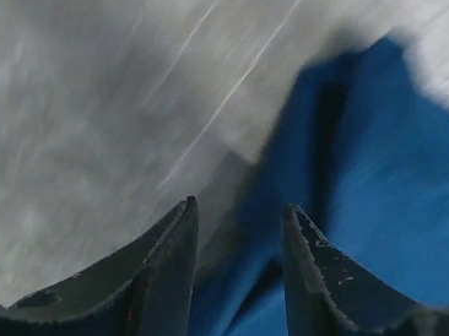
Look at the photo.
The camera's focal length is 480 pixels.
Tool tip moves 4 inches along its heading. Still short of the cloth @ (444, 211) afterwards? Answer: no
Is the cloth to the gripper's left or to its right? Answer: right
